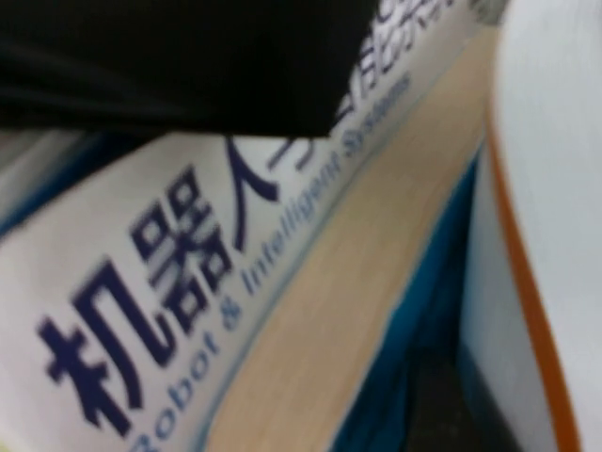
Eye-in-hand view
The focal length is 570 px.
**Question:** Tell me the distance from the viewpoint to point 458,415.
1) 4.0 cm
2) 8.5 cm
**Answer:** 2

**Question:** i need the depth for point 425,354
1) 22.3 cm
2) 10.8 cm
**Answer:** 2

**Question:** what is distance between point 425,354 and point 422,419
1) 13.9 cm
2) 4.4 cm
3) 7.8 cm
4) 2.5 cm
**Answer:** 4

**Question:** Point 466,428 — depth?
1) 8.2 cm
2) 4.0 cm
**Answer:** 1

